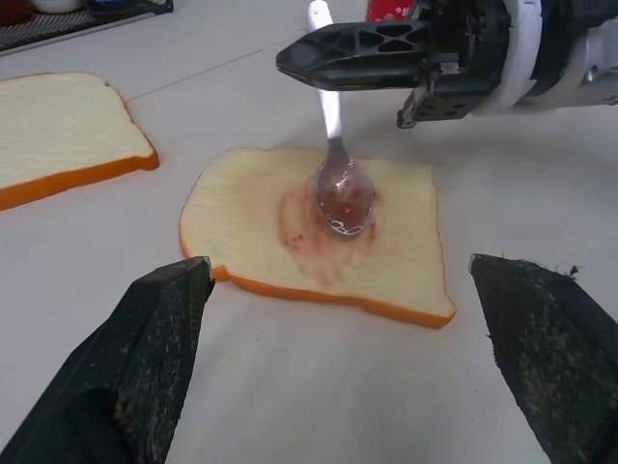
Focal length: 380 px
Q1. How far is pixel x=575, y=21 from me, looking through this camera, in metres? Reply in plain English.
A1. The camera sees pixel x=575, y=21 at a depth of 0.155 metres.

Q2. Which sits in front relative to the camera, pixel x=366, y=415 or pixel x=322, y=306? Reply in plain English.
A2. Pixel x=366, y=415 and pixel x=322, y=306 differ in depth, and the closer of them is pixel x=366, y=415.

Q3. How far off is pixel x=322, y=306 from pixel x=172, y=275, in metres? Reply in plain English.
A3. The straight-line distance between pixel x=172, y=275 and pixel x=322, y=306 is 0.103 metres.

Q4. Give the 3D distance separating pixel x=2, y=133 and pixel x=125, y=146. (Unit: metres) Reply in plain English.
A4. The real-world distance between pixel x=2, y=133 and pixel x=125, y=146 is approximately 0.080 metres.

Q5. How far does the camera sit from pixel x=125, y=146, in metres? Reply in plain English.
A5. The distance from the camera to pixel x=125, y=146 comes out to 0.235 metres.

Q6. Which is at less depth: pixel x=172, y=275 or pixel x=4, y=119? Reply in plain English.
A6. For pixel x=172, y=275 versus pixel x=4, y=119, closer to the camera is pixel x=172, y=275.

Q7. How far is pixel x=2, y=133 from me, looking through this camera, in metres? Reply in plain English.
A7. The camera depth at pixel x=2, y=133 is 0.236 metres.

